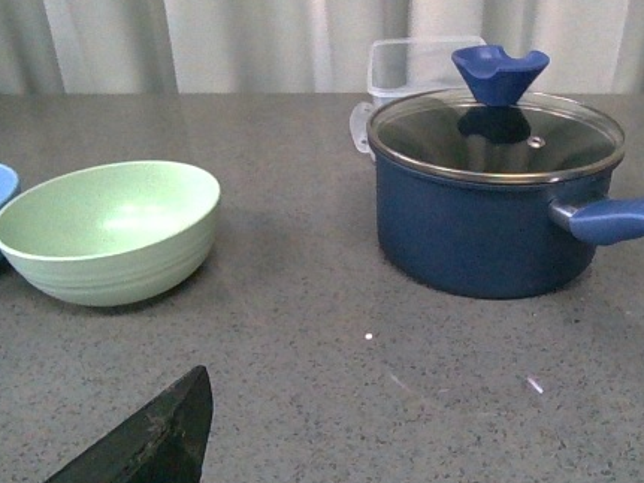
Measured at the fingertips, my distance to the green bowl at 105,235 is forty centimetres.
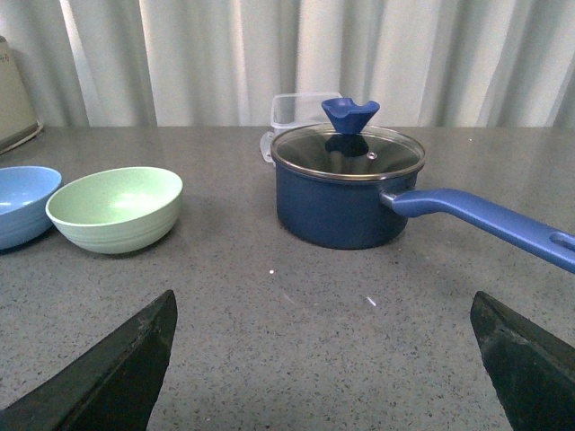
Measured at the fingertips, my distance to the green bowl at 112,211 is forty centimetres.
